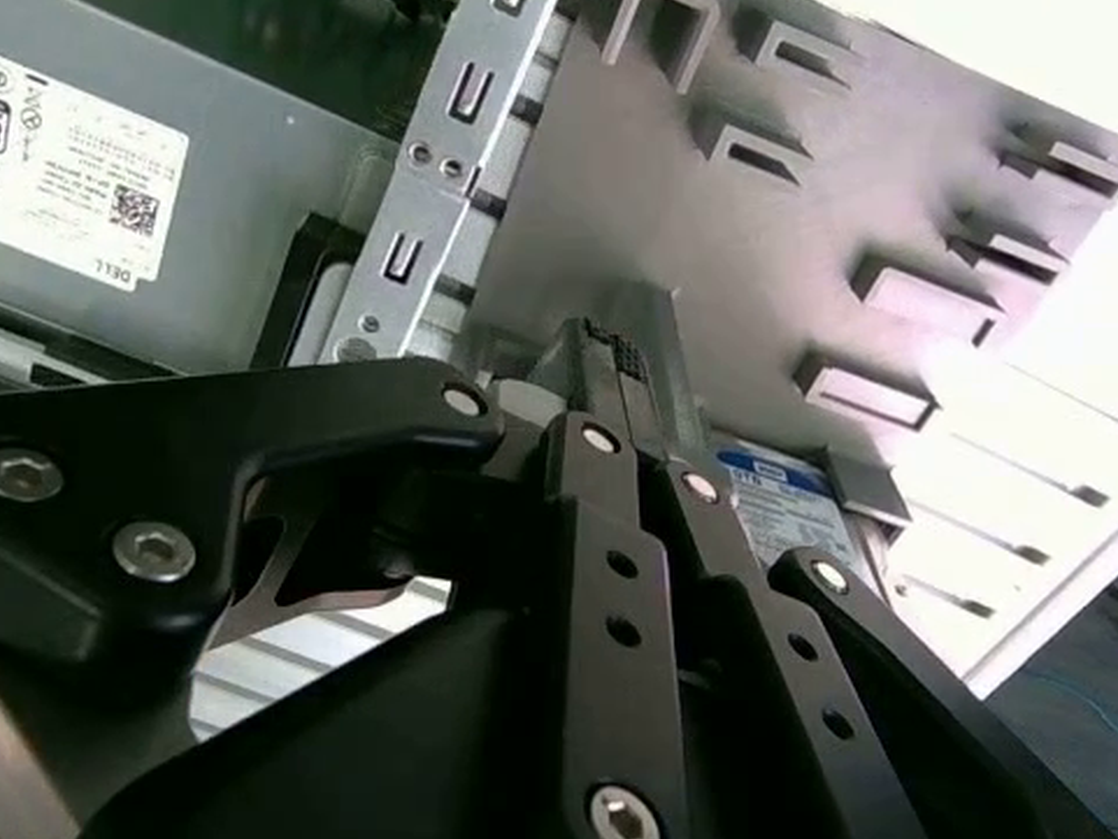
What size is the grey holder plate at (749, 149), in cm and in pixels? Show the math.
True span: about 21.0 cm
Edge pixels: (542, 116), (1018, 322)
Span in the image = sqrt((1018 - 542)^2 + (322 - 116)^2) = 519 px
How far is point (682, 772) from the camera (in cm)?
7.2
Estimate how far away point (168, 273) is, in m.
0.216
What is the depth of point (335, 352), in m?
0.210
